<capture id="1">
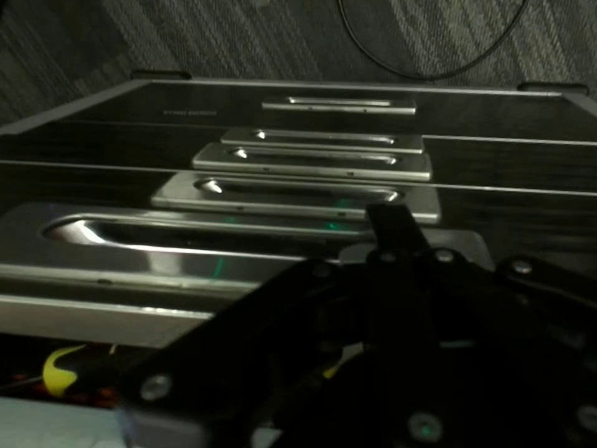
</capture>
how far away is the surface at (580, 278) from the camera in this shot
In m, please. 0.113m
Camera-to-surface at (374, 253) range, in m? 0.130m
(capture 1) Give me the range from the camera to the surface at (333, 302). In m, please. 0.121m
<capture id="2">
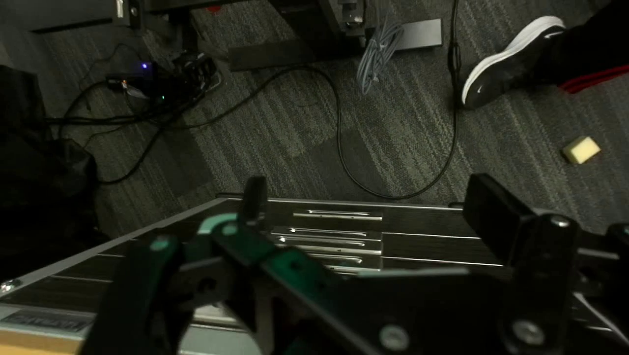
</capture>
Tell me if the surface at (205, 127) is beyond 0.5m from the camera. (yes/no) yes
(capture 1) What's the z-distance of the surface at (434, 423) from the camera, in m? 0.070m
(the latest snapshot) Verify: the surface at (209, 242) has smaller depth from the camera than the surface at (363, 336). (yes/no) no
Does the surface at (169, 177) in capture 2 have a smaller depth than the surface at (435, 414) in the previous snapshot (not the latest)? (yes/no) no
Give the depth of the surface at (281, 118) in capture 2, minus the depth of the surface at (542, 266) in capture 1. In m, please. 1.120m
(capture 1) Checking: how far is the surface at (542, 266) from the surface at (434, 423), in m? 0.069m
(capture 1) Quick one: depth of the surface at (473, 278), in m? 0.114m
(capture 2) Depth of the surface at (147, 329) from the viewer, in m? 0.076m
